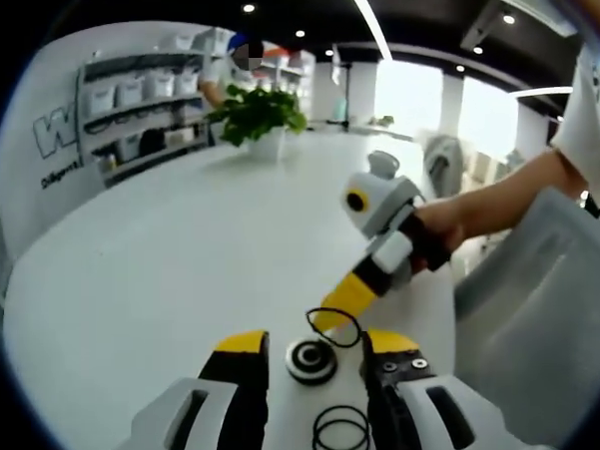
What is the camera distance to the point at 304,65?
3368mm

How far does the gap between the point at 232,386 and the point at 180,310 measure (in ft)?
0.618

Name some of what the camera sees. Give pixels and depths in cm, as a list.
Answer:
- metal wheel (311, 360): 14.3 cm

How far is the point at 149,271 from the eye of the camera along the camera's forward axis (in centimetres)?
25.5

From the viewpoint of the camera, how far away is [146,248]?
0.303 metres

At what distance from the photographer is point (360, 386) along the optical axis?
0.441 ft

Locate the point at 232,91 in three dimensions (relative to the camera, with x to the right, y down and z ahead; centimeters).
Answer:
(-24.9, -48.1, 62.7)

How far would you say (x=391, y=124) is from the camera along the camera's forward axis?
3.518 m

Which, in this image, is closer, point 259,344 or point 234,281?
point 259,344

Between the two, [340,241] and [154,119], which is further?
[154,119]

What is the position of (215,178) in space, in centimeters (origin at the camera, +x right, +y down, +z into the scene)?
(-26.3, -14.6, 61.0)

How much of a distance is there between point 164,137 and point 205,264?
2.143 metres

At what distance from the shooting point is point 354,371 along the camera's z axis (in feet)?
0.485

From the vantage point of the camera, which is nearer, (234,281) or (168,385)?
(168,385)

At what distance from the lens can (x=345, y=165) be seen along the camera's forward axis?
2.353 feet

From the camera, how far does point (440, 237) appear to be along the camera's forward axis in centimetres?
18.9

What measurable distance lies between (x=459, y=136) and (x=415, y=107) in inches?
48.37

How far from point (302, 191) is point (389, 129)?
3963 mm
